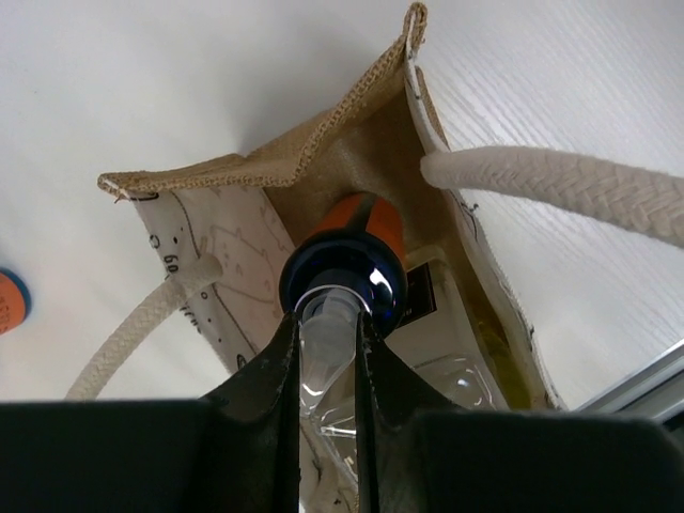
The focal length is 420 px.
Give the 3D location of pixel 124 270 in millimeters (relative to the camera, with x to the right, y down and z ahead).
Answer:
(-177, 9, 339)

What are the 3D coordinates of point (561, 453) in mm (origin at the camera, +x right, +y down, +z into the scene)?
(17, 15, 32)

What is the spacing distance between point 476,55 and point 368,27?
71 mm

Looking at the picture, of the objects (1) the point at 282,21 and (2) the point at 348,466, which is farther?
(1) the point at 282,21

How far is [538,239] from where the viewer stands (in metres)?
0.293

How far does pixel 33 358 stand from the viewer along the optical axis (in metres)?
0.378

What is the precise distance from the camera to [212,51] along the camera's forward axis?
0.918ft

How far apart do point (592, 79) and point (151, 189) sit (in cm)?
26.5

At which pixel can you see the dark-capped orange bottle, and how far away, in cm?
(363, 230), 18.0 cm

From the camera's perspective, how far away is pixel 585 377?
320 millimetres

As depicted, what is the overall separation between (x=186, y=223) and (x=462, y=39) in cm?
20.5

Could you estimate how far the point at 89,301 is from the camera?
13.89 inches

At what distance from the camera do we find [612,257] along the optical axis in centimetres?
29.0

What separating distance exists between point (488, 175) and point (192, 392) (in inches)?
13.70

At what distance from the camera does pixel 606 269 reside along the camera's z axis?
11.54 inches

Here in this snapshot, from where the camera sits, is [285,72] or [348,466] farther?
[285,72]

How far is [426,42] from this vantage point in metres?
0.264
